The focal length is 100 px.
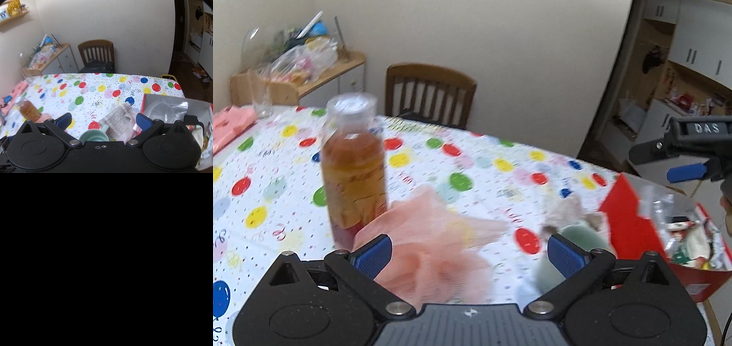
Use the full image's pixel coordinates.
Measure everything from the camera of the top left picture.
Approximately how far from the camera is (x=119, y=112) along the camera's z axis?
0.34 meters

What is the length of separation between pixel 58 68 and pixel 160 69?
124.3cm

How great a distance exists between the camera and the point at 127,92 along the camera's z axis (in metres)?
0.43

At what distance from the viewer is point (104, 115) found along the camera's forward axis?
0.37 metres

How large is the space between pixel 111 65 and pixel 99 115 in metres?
0.80

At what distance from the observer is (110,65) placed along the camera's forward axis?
42.00 inches

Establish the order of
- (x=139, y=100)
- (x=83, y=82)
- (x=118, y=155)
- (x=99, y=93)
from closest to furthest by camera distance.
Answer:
(x=118, y=155) → (x=139, y=100) → (x=99, y=93) → (x=83, y=82)

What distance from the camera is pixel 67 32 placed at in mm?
1006

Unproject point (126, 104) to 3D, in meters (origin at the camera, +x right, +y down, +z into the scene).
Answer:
(0.083, 0.049, 0.357)

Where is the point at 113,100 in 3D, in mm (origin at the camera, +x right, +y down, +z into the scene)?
(37, 40, 416)

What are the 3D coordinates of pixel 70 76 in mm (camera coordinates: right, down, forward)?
(-216, -96, 607)

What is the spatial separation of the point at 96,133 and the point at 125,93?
0.751ft

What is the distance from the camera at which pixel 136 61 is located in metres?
1.15

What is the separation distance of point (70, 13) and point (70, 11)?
1.07 inches

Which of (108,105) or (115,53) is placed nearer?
(108,105)

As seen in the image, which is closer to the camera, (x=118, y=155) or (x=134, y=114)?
(x=118, y=155)

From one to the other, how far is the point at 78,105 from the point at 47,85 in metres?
0.33

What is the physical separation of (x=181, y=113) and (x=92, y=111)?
0.34 metres

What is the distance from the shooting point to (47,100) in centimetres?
48.8

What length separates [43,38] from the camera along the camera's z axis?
951mm

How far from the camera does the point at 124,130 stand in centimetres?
30.1

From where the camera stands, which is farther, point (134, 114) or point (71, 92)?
point (71, 92)

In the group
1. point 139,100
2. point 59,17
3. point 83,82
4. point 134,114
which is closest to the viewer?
point 134,114
